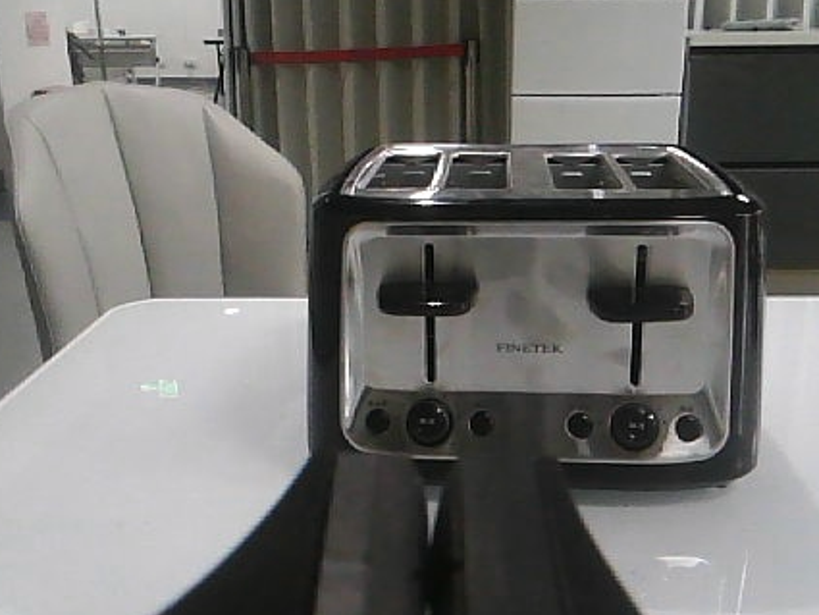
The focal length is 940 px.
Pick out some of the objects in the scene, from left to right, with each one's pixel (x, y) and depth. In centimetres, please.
- beige chair: [124, 193], 153.4 cm
- silver black toaster: [596, 309], 50.6 cm

